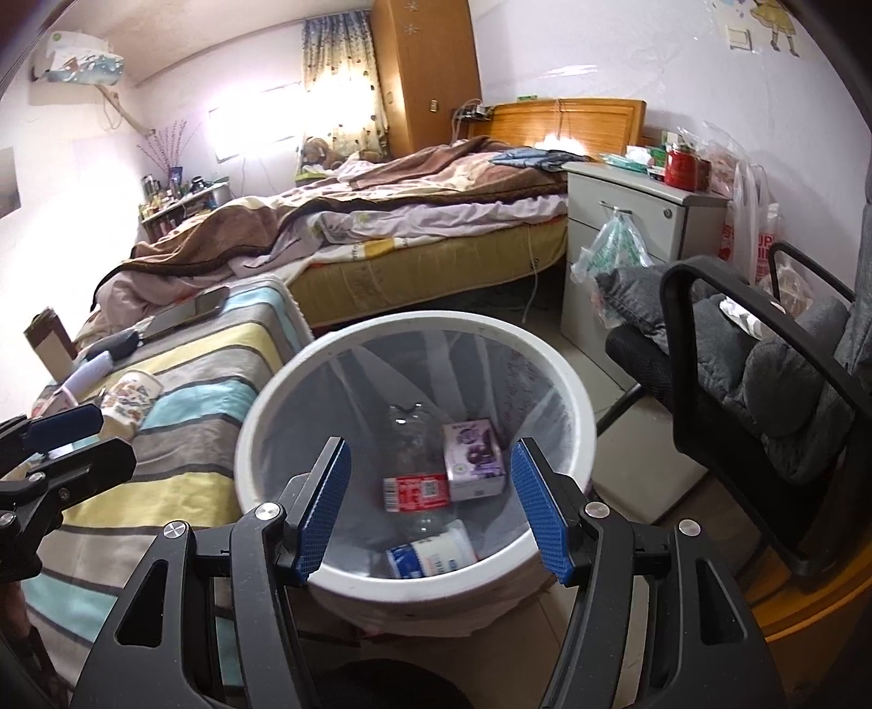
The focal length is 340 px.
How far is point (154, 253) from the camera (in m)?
0.923
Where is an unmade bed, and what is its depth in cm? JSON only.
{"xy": [381, 217], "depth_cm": 87.4}
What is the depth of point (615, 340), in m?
0.435
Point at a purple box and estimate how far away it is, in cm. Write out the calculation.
Location: (471, 461)
Endpoints: (444, 464), (502, 455)
Size in pixels = sqrt((502 - 444)^2 + (464 - 455)^2) = 59 px
Real size ≈ 5.3 cm
Depth = focal length * real size / size in pixels = 340 * 5.3 / 59 = 30.5 cm
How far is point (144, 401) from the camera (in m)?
0.241
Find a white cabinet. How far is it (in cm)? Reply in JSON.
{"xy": [643, 217], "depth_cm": 57.4}
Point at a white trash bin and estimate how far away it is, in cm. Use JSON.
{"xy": [272, 393], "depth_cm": 24.1}
